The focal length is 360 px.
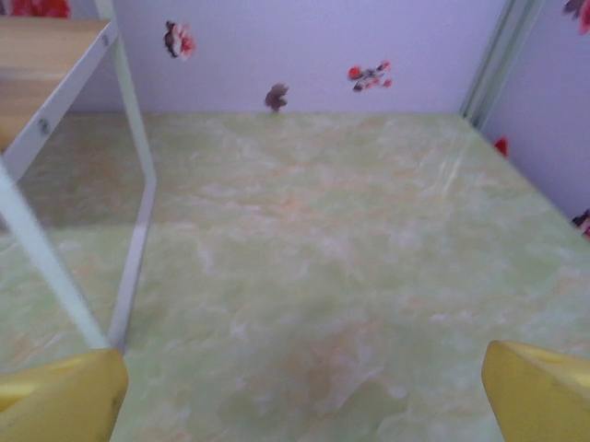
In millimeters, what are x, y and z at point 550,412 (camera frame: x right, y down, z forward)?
(51, 38, 72)

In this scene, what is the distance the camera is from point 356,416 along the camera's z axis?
0.23 metres

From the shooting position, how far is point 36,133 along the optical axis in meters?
0.16

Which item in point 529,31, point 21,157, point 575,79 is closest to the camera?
point 21,157

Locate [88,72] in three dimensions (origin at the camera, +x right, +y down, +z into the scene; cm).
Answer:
(-12.8, -9.2, 21.8)

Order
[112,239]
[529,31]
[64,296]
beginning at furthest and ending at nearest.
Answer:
[529,31]
[112,239]
[64,296]

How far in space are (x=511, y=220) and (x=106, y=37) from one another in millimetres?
418

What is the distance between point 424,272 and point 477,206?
0.13 metres

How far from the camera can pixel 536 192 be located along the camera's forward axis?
1.429 feet

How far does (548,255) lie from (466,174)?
0.14 metres

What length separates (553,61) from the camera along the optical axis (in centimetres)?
44.9

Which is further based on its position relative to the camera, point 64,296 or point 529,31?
point 529,31

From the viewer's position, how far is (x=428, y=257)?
340mm

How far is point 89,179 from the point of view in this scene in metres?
0.38

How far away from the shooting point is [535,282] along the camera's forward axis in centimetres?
32.8

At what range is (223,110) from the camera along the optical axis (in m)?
0.52

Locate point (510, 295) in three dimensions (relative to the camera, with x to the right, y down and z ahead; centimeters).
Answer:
(18.7, 6.5, 31.4)

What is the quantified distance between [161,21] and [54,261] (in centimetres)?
37.6

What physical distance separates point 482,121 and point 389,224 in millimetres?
329

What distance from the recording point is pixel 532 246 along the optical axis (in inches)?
14.27

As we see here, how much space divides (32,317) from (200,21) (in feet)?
1.22

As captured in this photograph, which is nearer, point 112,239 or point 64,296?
point 64,296

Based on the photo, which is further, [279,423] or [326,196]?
[326,196]
